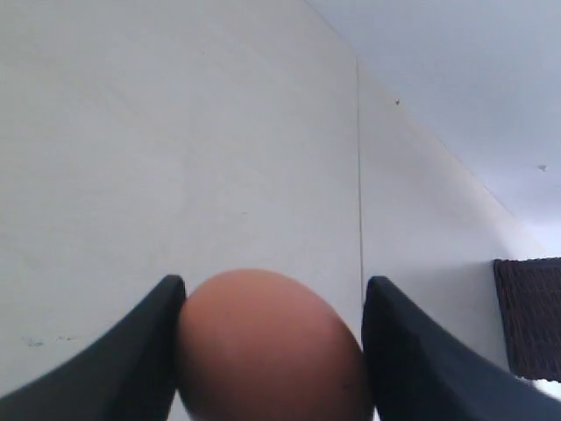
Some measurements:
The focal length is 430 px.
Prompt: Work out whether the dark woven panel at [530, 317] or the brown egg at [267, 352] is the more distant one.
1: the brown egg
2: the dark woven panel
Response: 2: the dark woven panel

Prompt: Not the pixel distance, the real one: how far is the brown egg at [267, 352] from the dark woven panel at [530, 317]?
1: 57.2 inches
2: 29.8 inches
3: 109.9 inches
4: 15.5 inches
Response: 2: 29.8 inches

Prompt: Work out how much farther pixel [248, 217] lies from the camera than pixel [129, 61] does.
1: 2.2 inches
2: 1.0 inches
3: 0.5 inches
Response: 1: 2.2 inches

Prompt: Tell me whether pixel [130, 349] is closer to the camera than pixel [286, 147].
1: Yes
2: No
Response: 1: Yes

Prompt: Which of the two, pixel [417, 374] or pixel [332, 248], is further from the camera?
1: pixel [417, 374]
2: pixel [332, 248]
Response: 2: pixel [332, 248]

